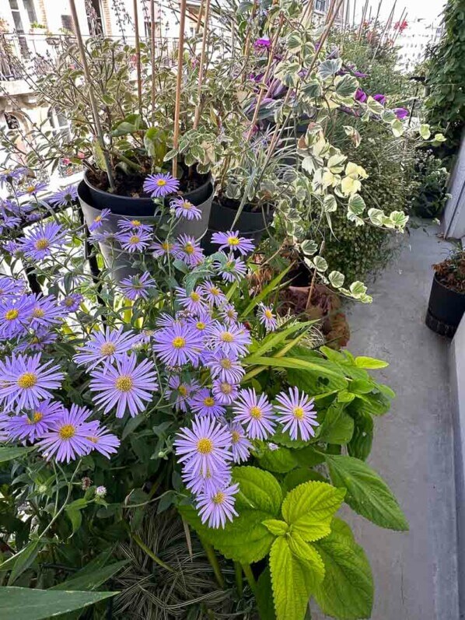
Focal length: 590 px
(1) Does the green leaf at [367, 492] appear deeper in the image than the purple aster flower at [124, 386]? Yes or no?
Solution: Yes.
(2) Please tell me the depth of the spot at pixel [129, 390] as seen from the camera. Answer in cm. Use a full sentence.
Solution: From the lens, the spot at pixel [129, 390] is about 40.6 centimeters away.
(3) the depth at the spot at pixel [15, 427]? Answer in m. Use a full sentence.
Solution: In camera coordinates, the spot at pixel [15, 427] has a depth of 0.388 meters.
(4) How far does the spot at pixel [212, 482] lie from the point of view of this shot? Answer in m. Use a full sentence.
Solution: From the viewpoint of this photo, the spot at pixel [212, 482] is 0.407 meters away.
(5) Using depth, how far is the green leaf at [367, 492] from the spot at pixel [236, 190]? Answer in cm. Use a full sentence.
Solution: As the crow flies, the green leaf at [367, 492] to the spot at pixel [236, 190] is 36.1 centimeters.
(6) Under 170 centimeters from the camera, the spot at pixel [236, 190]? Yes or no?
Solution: Yes.
